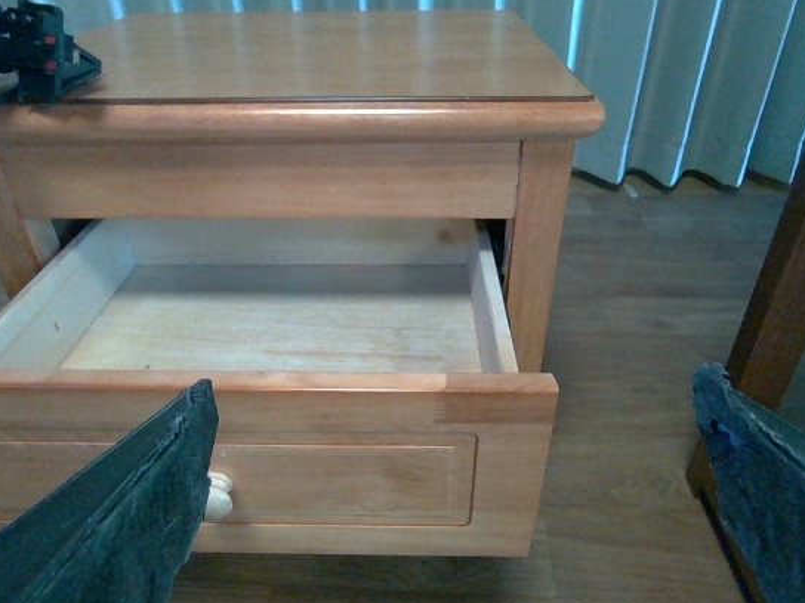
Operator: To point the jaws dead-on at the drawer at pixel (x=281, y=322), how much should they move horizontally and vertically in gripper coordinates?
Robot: 11.2 centimetres to the left, 23.3 centimetres down
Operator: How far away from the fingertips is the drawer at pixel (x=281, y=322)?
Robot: 42.8 centimetres
